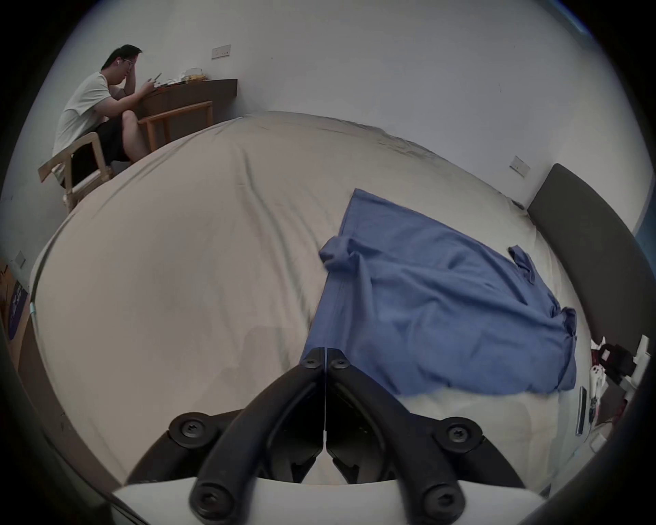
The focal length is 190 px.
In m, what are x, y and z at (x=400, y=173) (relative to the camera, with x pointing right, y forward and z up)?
(0.217, 0.521, 0.271)

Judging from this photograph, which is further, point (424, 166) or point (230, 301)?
point (424, 166)

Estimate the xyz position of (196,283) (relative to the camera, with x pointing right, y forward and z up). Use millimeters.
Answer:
(-150, 187, -23)

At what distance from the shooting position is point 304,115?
939mm

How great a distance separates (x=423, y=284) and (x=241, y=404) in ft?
0.807

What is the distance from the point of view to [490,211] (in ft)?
1.839

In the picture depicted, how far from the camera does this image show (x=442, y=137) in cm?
88.0

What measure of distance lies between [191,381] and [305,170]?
1.399 feet

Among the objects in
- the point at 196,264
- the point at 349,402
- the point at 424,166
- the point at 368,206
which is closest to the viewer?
the point at 349,402

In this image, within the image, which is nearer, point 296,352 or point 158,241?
point 296,352

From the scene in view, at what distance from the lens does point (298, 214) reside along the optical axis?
0.954 feet

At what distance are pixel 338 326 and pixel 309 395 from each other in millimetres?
118

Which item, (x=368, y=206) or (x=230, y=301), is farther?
(x=368, y=206)

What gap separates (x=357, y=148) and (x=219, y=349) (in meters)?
0.688

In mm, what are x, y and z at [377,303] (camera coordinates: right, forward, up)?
(54, 208, -44)

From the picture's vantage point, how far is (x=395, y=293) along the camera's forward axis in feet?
0.725

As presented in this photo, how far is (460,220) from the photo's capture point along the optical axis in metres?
0.413

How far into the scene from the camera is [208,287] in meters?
0.188

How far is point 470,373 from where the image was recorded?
0.538 feet

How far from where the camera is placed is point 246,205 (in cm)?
28.4

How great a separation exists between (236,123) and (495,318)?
42.02 inches

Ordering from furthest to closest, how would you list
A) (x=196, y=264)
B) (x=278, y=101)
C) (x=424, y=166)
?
1. (x=278, y=101)
2. (x=424, y=166)
3. (x=196, y=264)

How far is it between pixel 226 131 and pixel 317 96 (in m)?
0.683
